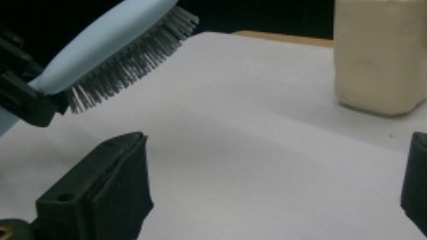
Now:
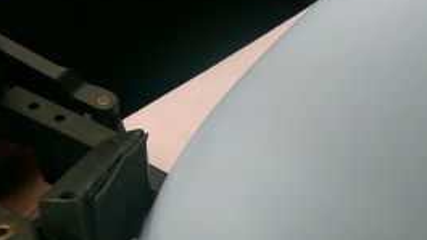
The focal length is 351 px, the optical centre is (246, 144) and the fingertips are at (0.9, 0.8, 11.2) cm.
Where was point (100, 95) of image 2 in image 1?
[14, 36]
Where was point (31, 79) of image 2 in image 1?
out of view
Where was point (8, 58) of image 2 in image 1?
out of view
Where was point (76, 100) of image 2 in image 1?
[3, 34]
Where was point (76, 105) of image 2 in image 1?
[3, 36]
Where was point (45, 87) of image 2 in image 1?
out of view
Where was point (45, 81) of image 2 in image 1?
out of view
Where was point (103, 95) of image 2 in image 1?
[16, 37]
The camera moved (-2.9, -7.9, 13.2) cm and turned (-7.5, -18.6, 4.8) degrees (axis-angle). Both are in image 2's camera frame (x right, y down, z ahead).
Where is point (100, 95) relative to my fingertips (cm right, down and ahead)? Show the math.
Same point in image 1: (14, 36)
Lens distortion: small
Corrected for the turn = (14, 36) rotated by (7.5, 18.6, -4.8) degrees = (138, 17)
Parallax in y = 17 - 95 = -78 px
Pixels from centre = 17 - 144 = -127 px
Depth = (focal length × move down - pixels from centre × move ahead) / parallax = (351 × (-7.9) - (-127) × 13.2) / (-78) = (-2772.9 - (-1676.4)) / (-78) = -1096.5 / (-78) = 14.1 cm
Right of the camera = (x - centre x) × depth / focal length = (100 - 246) × 14.1 / 351 = -5.9 cm
Down from the camera = (y - centre y) × depth / focal length = (95 - 144) × 14.1 / 351 = -2.0 cm
From the fingertips = (right, down, depth) - fingertips = (-5.9, -2.0, 14.1) - (0.9, 0.8, 11.2) = (-6.8, -2.8, 2.9) cm
Between the fingers? no
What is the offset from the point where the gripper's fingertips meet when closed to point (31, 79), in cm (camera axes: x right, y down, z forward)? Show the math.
Same point in image 1: out of view, so can't triangulate
Depth by eye ≈ 12.0 cm
Right of the camera = (x - centre x) × depth / focal length = (31 - 246) × 12.0 / 351 = -7.4 cm
Down from the camera = (y - centre y) × depth / focal length = (79 - 144) × 12.0 / 351 = -2.2 cm
From the fingertips = (right, down, depth) - fingertips = (-7.4, -2.2, 12.0) - (0.9, 0.8, 11.2) = (-8.3, -3.0, 0.8) cm
Between the fingers? no
